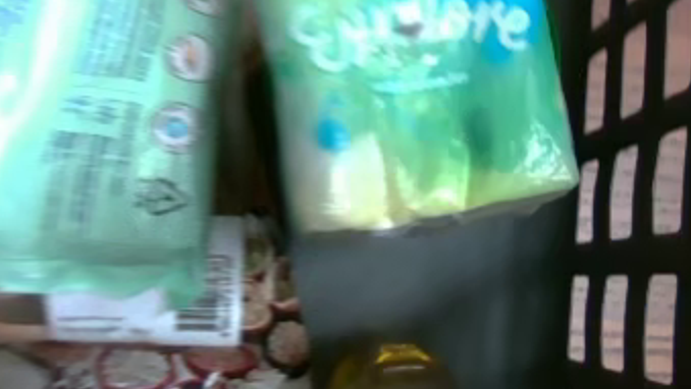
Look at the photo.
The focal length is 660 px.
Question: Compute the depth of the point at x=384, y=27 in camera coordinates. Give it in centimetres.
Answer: 11.9 centimetres

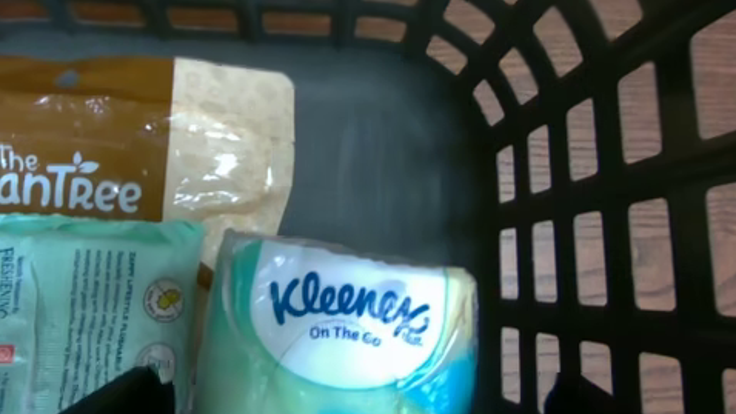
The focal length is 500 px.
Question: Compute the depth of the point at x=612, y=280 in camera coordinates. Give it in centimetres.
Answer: 13.3 centimetres

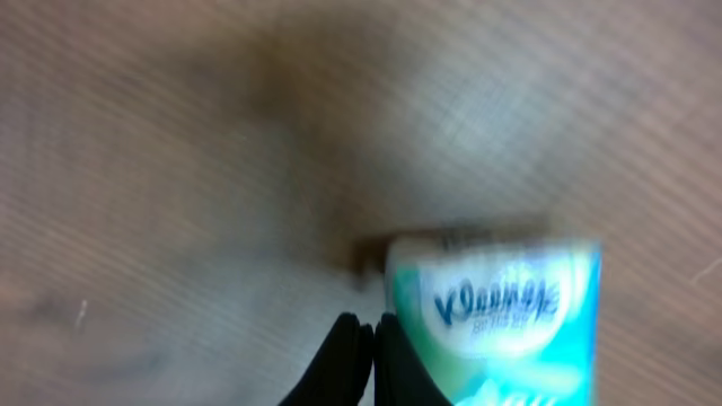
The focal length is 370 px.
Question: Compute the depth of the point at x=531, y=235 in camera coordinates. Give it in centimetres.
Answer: 11.7 centimetres

